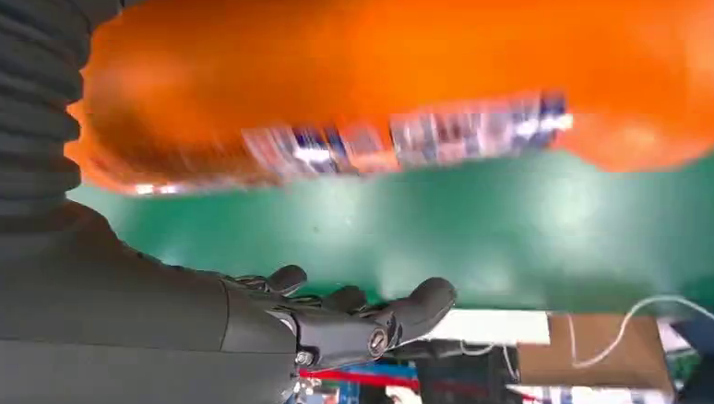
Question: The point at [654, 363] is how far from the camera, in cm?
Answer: 57.1 centimeters

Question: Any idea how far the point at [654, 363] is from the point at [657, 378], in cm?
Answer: 1.9 centimeters

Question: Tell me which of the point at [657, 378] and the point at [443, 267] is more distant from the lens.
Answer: the point at [657, 378]

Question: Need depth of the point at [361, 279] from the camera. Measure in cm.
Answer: 53.1 centimeters

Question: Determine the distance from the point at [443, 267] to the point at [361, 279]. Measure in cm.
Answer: 12.0 centimeters

